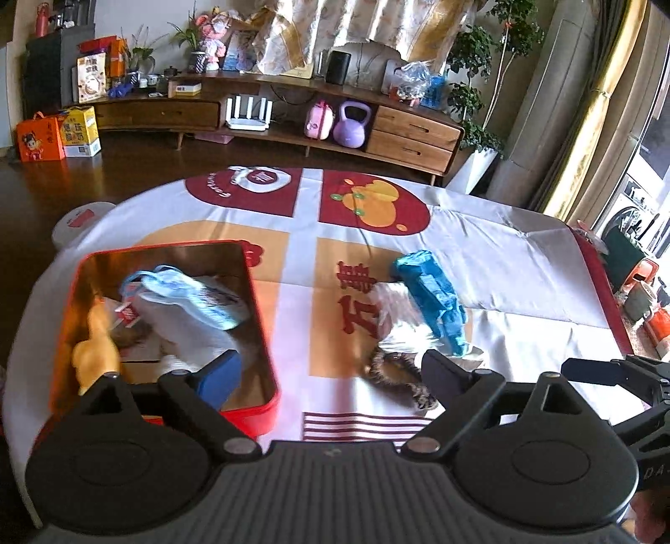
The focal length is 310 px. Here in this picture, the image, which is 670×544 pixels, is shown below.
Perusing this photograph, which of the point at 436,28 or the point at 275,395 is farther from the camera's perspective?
the point at 436,28

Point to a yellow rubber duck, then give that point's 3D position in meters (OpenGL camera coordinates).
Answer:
(94, 347), at (-0.204, -0.059, -0.208)

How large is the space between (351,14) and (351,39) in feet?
0.537

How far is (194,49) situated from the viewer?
133.0 centimetres

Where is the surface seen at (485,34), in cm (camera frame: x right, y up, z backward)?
(86.2, 137.1, -118.9)

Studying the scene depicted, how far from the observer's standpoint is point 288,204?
0.498 metres

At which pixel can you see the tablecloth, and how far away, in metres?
(503, 260), 0.531 metres

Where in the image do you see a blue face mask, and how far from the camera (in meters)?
(197, 293), 0.251 meters

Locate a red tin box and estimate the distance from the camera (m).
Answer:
(255, 322), 0.257 m

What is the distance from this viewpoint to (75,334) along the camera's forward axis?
0.212m

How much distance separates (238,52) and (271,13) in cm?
34.4

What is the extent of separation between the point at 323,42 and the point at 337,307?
1688mm

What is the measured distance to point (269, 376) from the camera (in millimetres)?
219

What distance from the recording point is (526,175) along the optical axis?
159.7cm

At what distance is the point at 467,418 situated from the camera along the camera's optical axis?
65 mm

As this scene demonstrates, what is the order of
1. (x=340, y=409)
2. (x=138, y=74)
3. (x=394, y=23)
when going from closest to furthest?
1. (x=340, y=409)
2. (x=394, y=23)
3. (x=138, y=74)

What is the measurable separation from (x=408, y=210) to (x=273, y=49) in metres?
1.507

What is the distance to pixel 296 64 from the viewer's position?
1.480 meters

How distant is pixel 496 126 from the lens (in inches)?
64.02

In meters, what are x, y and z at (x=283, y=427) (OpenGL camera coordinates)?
(-0.042, -0.127, -0.247)

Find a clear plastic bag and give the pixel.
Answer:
(398, 318)

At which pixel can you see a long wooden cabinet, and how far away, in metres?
(411, 134), 1.572 metres

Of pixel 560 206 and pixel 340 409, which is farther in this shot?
pixel 560 206
